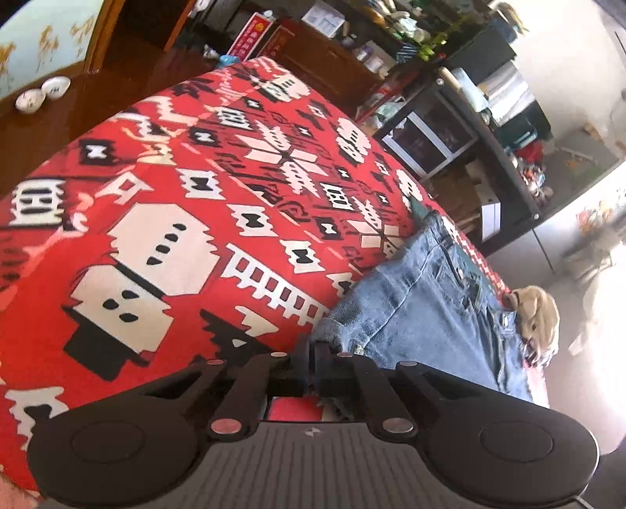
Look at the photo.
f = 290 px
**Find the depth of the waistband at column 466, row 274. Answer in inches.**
around 15.3 inches

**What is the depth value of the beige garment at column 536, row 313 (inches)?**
around 20.5 inches

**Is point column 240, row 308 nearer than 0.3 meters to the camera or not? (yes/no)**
yes

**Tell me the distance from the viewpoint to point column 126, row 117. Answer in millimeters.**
around 160 millimeters

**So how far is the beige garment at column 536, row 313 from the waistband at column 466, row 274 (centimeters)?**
around 33.1 centimeters

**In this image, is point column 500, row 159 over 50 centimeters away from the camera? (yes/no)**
yes

